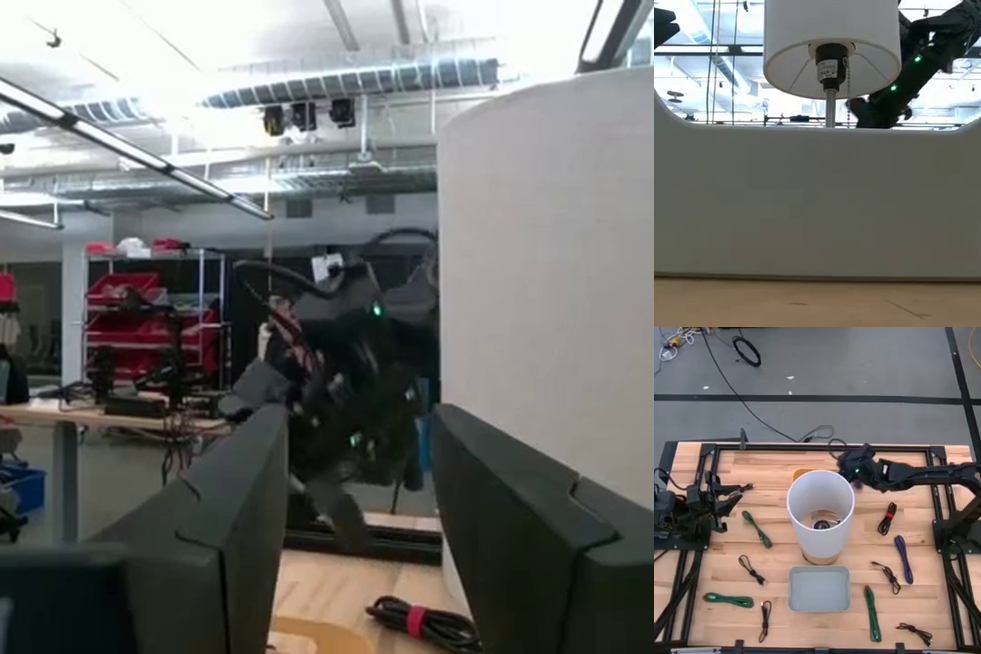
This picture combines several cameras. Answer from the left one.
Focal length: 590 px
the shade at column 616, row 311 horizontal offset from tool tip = right 11.8 centimeters
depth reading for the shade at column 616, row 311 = 24.5 centimeters
